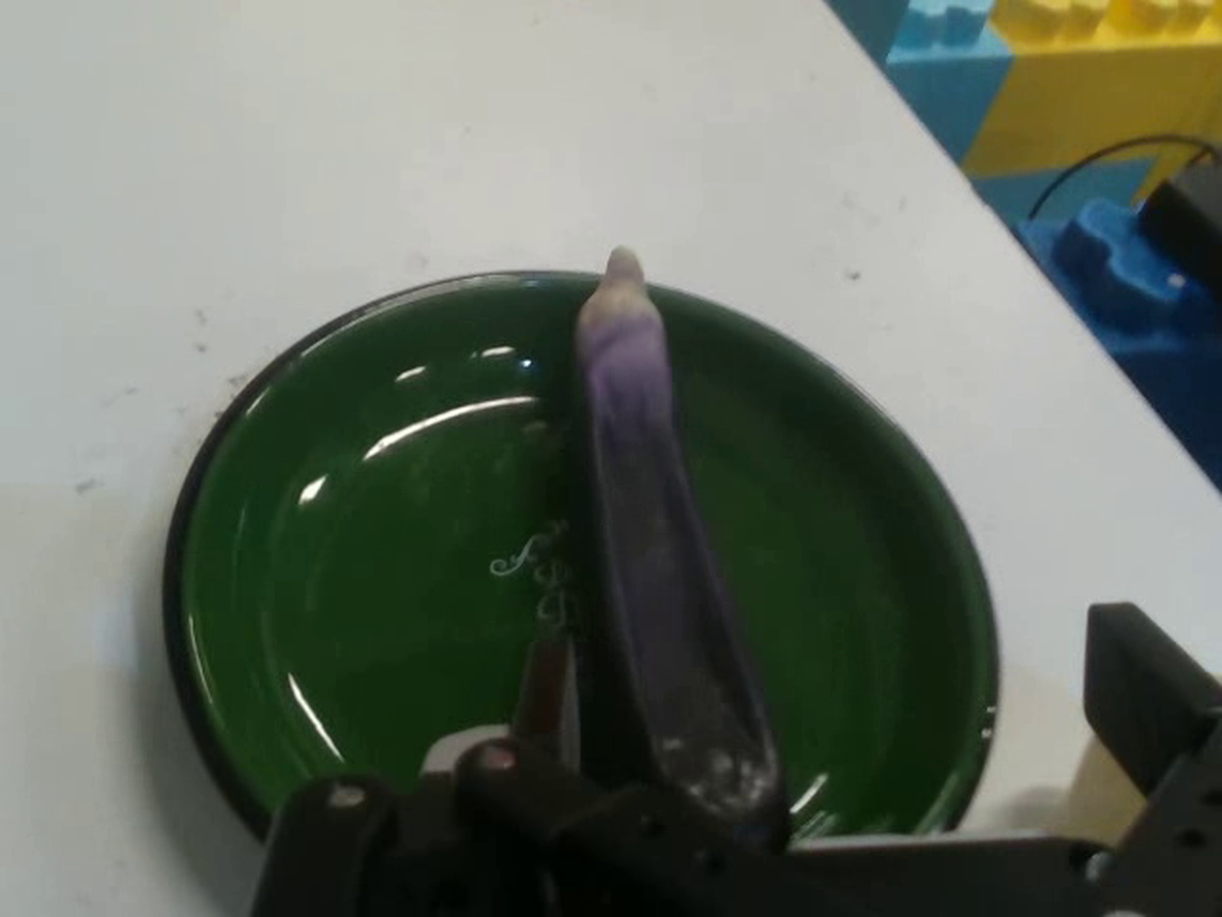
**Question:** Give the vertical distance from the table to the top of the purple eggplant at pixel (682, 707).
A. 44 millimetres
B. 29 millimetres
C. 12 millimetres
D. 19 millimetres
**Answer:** A.

